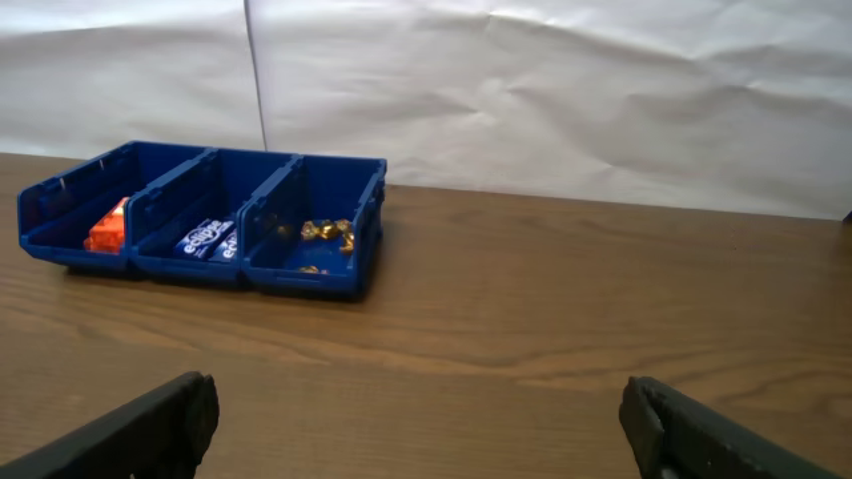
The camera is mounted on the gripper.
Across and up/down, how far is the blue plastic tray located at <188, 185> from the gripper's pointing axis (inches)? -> Left: 10 inches and down: 3 inches.
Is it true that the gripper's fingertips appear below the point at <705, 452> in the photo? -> No.
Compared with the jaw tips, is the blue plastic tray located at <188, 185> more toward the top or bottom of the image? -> Top.
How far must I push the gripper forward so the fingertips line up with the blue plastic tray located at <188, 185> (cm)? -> Around 33 centimeters.
